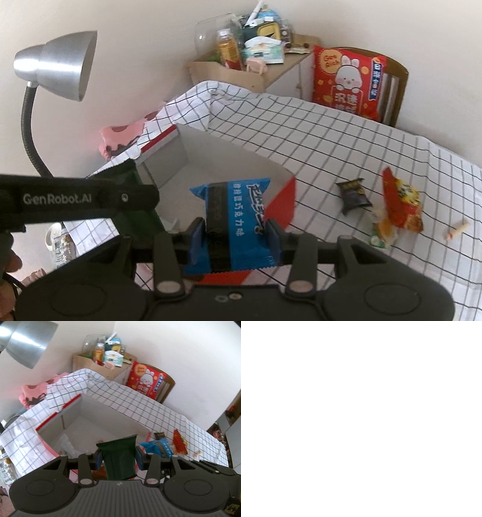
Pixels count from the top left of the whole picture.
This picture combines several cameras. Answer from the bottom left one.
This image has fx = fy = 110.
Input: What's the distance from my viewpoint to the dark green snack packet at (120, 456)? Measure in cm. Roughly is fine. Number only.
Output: 13
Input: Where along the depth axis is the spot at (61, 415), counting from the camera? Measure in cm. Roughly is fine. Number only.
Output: 32
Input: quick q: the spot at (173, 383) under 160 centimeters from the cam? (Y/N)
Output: Y
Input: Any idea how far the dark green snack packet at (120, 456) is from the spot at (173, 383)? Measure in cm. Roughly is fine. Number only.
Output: 111
